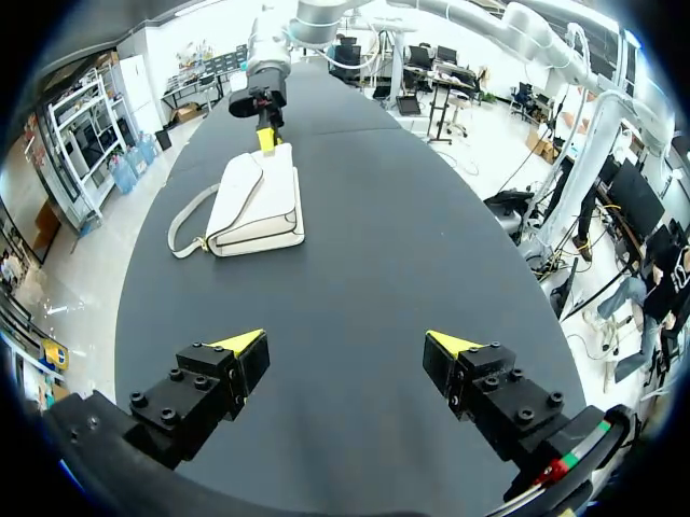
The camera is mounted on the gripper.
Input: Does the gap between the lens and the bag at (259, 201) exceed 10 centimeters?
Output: yes
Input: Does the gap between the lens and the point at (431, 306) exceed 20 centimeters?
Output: yes
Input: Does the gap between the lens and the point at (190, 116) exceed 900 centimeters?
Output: no
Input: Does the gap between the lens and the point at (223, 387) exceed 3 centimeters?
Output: yes
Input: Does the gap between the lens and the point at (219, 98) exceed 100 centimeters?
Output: yes
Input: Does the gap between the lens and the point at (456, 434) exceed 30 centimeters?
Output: no
